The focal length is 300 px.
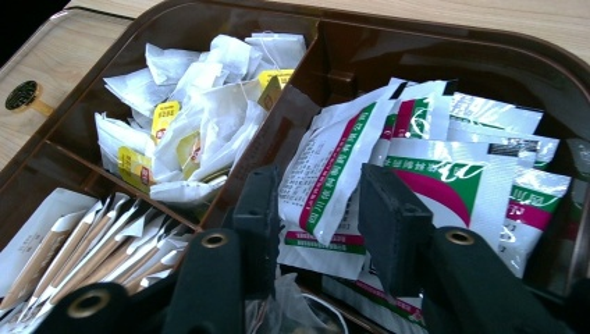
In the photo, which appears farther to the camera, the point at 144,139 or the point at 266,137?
the point at 144,139

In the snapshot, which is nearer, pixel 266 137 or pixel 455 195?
pixel 455 195

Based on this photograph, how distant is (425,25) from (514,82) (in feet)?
0.156

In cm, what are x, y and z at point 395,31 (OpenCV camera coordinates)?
(4.9, -6.5, 14.5)

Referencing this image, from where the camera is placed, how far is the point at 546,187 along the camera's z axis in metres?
0.108

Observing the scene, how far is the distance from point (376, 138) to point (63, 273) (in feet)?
0.571

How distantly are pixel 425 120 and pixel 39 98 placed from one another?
0.313 m

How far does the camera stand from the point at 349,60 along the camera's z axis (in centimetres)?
17.6

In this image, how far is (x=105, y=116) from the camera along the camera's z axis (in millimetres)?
189

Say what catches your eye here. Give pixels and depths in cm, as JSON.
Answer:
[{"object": "sachet", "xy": [327, 173], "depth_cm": 13.4}]

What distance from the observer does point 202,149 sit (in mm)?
159

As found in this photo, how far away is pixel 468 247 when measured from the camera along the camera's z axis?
63mm

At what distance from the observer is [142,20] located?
202 mm

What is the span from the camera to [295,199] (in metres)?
0.138

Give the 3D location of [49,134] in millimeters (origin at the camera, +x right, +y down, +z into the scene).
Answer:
(-146, -19, 178)

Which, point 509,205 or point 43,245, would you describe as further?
point 43,245

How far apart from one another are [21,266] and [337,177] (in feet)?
0.577

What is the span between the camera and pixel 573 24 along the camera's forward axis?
7.33 inches
